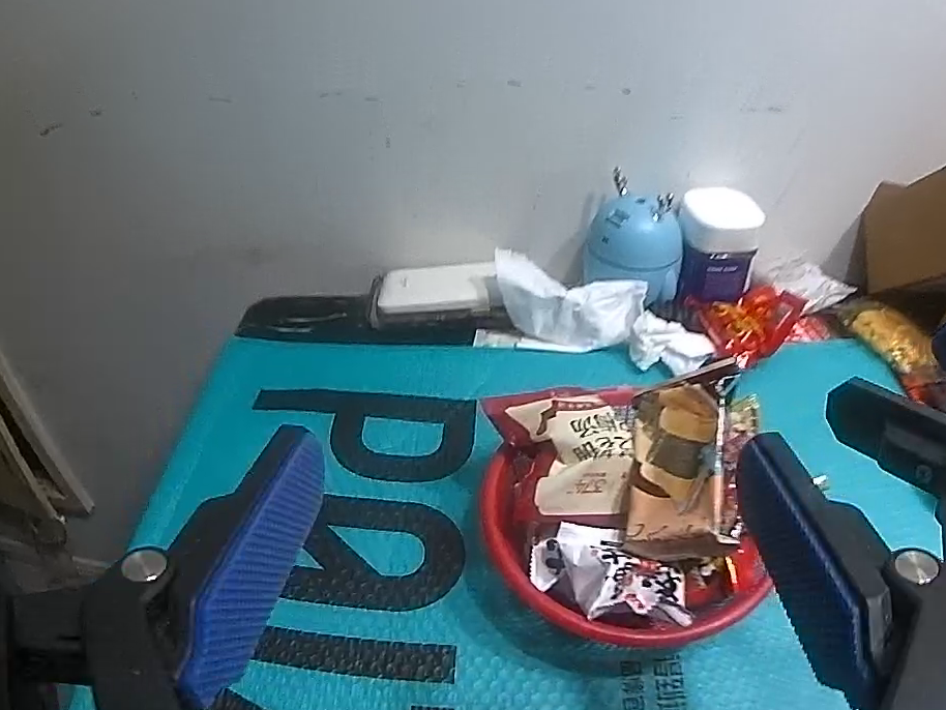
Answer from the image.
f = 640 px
Horizontally in the image, the white-lidded jar is, relative to the red basket @ <501, 531>, to the right.
Along the image's vertical axis, the red basket @ <501, 531> is displaced from the white-lidded jar in this direction: down.
toward the red basket @ <501, 531>, the camera-relative depth direction for the white-lidded jar: closer
